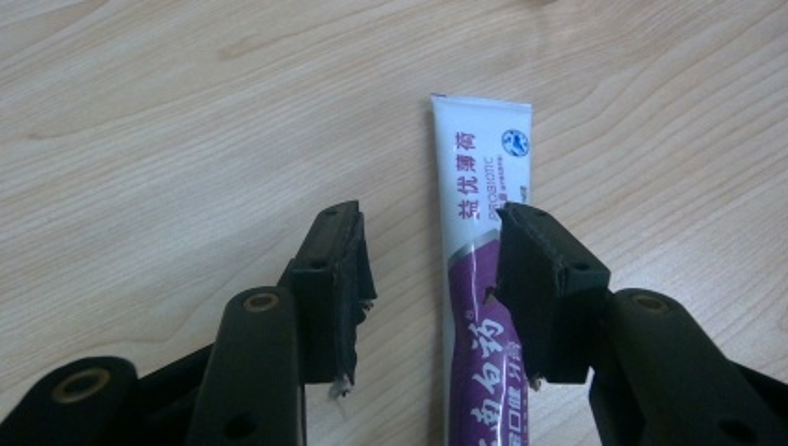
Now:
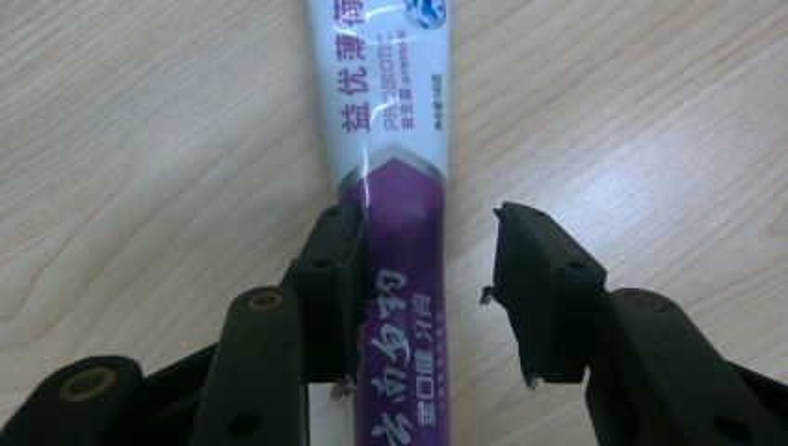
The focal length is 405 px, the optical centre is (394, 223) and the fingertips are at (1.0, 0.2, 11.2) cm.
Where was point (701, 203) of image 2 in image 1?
[719, 299]
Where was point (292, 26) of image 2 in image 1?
[421, 153]
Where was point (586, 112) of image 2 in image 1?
[626, 222]
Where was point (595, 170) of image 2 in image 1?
[635, 265]
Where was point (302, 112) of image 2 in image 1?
[422, 223]
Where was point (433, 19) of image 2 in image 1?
[521, 150]
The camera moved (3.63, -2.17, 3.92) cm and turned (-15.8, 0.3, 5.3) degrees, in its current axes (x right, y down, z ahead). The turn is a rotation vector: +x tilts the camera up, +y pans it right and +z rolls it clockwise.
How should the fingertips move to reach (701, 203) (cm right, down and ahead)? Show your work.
In image 1: (719, 299)
Lens distortion: small
Corrected for the turn = (719, 299) rotated by (15.8, -0.3, -5.3) degrees = (715, 156)
Parallax in y = 156 − 203 = -47 px
Pixels from centre = 156 − 223 = -67 px
Depth = (focal length × move down − pixels from centre × move ahead) / parallax = (405 × (-2.17) − (-67) × 3.92) / (-47) = (-878.85 − (-262.64)) / (-47) = -616.21 / (-47) = 13.1 cm
Right of the camera ≈ 10.1 cm
Down from the camera ≈ -0.7 cm
From the fingertips = (right, down, depth) − fingertips = (10.1, -0.7, 13.1) − (1.0, 0.2, 11.2) = (9.1, -0.9, 1.9) cm
If I closed now, would that point be between the fingertips? no
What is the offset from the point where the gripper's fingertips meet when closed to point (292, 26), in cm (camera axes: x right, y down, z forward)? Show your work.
In image 1: (421, 153)
Lens distortion: small
Corrected for the turn = (421, 153) rotated by (15.8, -0.3, -5.3) degrees = (409, 27)
Parallax in x = 409 − 292 = 117 px
Pixels from centre = 409 − 394 = 15 px
Depth = (focal length × move right − pixels from centre × move ahead) / parallax = (405 × 3.63 − 15 × 3.92) / 117 = (1470.15 − 58.8) / 117 = 1411.35 / 117 = 12.1 cm
Right of the camera = (x − centre x) × depth / focal length = (292 − 394) × 12.1 / 405 = -3.0 cm
Down from the camera = (y − centre y) × depth / focal length = (26 − 223) × 12.1 / 405 = -5.9 cm
From the fingertips = (right, down, depth) − fingertips = (-3.0, -5.9, 12.1) − (1.0, 0.2, 11.2) = (-4.0, -6.1, 0.9) cm
If I closed now, would that point be between the fingertips? no
